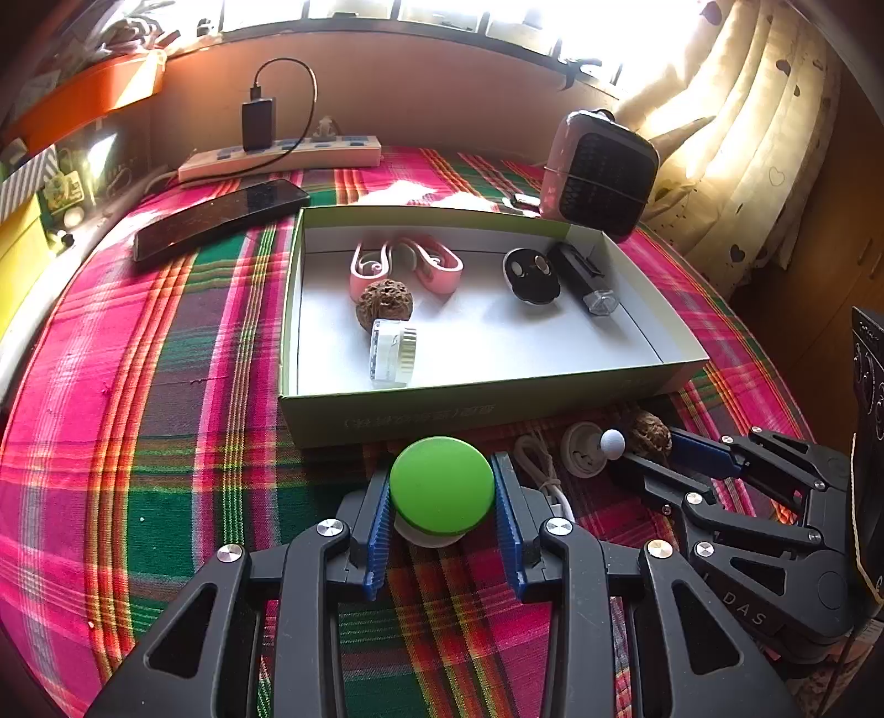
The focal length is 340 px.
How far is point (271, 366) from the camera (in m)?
0.15
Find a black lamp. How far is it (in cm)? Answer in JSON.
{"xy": [586, 278], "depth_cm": 22.0}
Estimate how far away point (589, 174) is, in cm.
26.3
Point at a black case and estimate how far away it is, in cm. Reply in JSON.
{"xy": [530, 273], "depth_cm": 20.9}
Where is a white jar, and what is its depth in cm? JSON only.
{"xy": [393, 357], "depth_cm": 13.6}
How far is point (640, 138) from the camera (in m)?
0.23
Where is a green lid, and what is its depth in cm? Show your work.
Location: (442, 483)
Opposite edges: (389, 486), (494, 486)
Size in pixels = 494 − 389 = 105 px
True size ≈ 3.2 cm
Distance = focal length × true size / size in pixels = 340 × 3.2 / 105 = 10.4 cm
